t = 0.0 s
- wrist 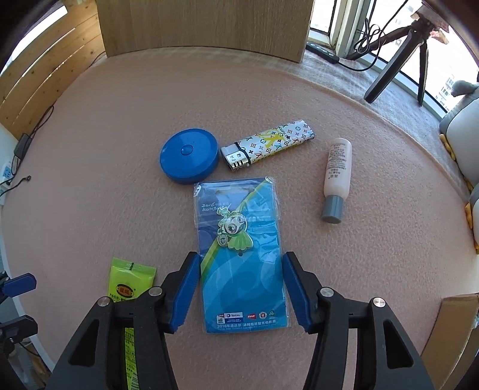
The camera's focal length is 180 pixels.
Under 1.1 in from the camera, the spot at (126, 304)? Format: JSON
{"value": false}
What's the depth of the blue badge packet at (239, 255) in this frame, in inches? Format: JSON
{"value_in": 5}
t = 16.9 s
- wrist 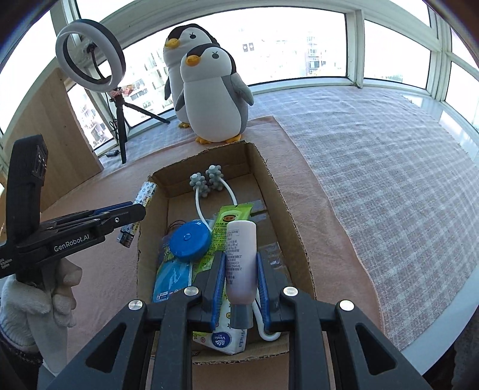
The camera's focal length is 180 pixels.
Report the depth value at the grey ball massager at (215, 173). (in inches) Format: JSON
{"value_in": 10}
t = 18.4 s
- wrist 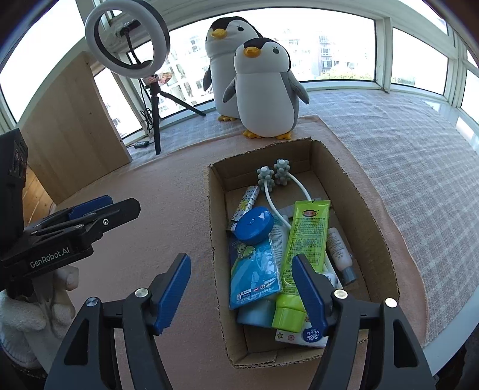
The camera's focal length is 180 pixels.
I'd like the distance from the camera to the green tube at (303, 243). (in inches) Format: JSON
{"value_in": 7}
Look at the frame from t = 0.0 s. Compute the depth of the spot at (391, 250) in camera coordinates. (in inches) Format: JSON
{"value_in": 5}
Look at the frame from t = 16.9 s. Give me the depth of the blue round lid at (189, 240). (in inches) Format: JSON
{"value_in": 8}
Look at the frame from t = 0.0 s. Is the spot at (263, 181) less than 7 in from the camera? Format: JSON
{"value": true}
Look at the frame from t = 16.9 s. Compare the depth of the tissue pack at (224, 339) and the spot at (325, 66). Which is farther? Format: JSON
{"value": "spot at (325, 66)"}
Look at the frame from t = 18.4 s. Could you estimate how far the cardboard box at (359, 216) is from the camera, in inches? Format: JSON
{"value_in": 7}
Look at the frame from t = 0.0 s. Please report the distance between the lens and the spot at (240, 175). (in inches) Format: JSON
{"value_in": 6}
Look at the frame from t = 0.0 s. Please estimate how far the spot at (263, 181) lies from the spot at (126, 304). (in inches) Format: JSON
{"value_in": 5}
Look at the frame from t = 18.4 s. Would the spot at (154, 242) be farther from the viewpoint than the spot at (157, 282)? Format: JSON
{"value": true}
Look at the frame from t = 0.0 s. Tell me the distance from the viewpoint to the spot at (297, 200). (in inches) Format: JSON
{"value_in": 5}
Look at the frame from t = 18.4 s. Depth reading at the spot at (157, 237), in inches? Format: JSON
{"value_in": 12}
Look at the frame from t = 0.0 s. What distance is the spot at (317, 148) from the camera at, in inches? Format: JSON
{"value_in": 6}
